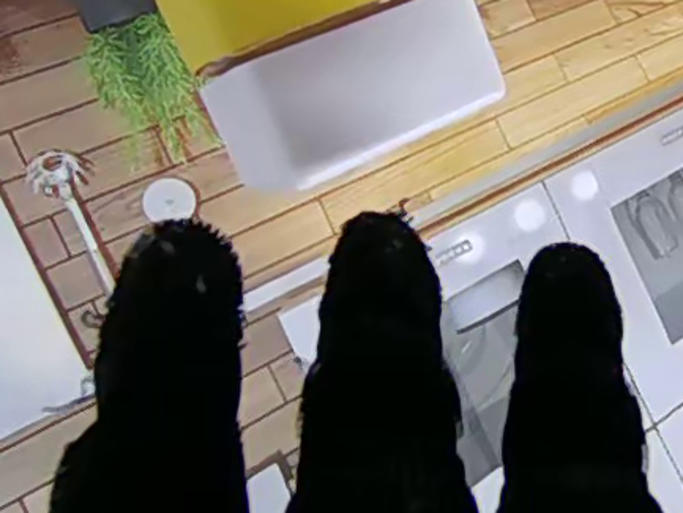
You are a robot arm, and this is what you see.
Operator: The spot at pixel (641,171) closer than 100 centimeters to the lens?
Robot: Yep
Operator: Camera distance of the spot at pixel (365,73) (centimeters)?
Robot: About 19.4 centimeters
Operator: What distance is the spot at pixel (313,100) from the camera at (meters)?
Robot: About 0.194 meters
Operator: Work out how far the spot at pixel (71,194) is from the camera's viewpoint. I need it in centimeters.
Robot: About 57.1 centimeters
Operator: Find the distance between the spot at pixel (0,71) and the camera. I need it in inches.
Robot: About 22.4 inches
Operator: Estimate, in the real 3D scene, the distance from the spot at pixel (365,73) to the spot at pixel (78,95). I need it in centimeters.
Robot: About 42.1 centimeters
